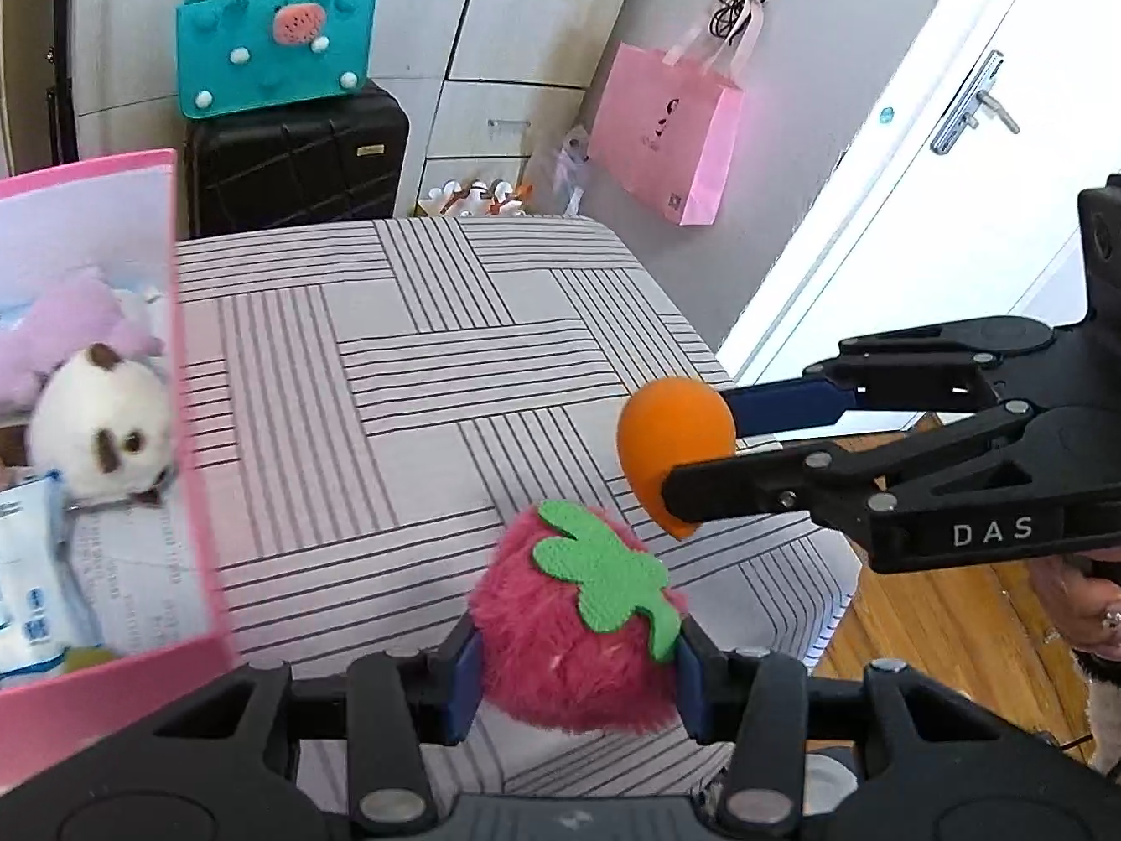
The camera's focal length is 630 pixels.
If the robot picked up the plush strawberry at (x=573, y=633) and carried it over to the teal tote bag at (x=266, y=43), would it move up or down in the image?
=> up
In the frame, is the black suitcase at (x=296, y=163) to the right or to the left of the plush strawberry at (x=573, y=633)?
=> left
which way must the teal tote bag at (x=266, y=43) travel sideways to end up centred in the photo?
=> right
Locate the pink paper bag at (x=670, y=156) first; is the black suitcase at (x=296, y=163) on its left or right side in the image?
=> left
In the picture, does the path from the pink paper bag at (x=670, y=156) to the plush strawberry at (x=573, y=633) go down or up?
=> down
